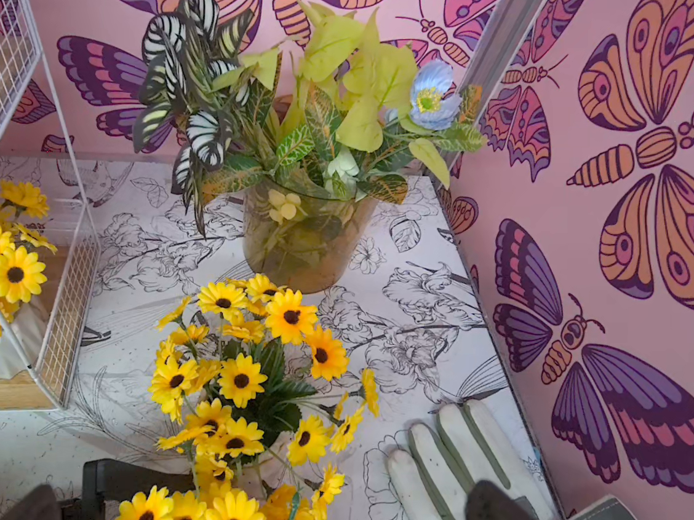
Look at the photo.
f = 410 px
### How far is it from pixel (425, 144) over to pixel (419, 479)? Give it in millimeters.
around 293 mm

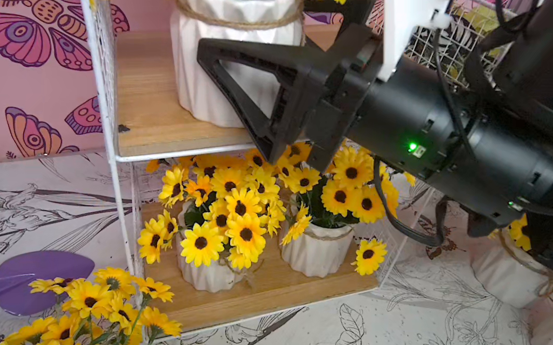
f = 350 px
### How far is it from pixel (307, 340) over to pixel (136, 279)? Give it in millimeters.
around 218 mm

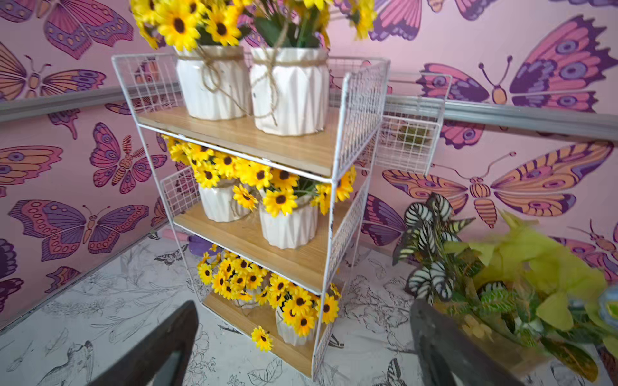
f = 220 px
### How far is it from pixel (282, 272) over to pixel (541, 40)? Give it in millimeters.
around 535 mm

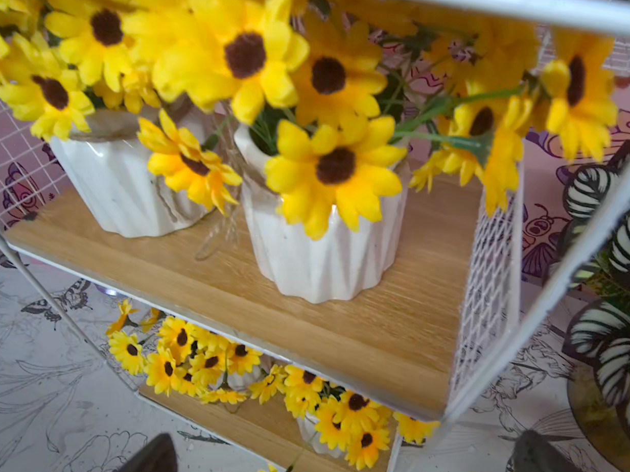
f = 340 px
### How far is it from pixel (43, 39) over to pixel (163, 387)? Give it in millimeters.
around 232 mm

